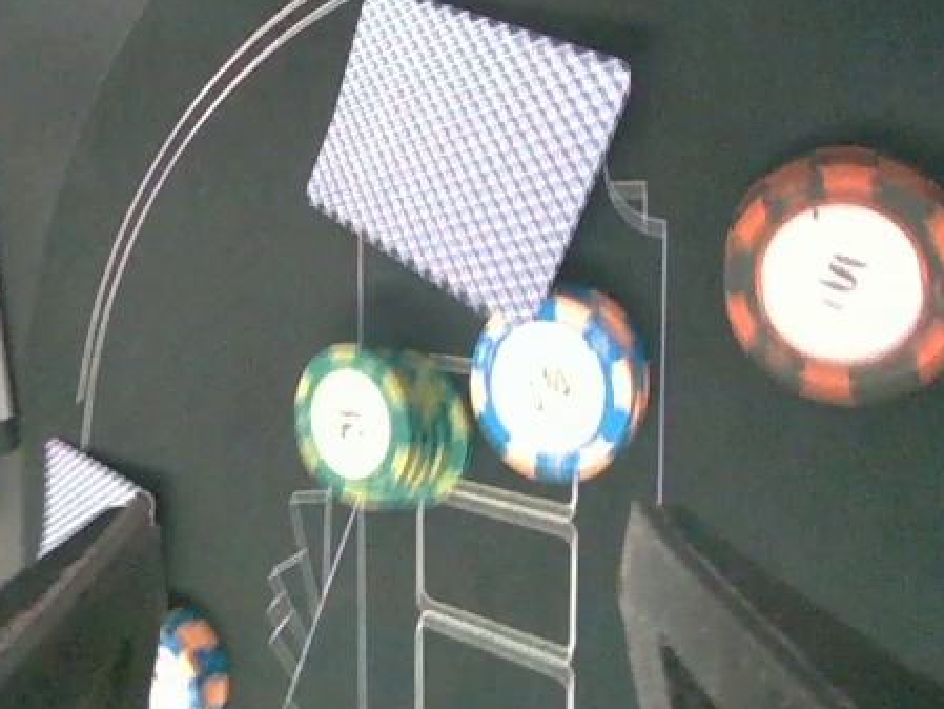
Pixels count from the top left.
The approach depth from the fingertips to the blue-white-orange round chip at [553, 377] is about 8.3 cm.
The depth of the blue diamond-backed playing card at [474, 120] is 20.0 cm.
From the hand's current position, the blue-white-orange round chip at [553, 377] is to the right.
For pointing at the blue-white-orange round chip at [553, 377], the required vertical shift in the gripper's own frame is down.
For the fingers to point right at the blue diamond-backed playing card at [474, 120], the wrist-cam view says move up.
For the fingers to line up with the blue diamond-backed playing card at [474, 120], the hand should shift 2.0 cm to the right.
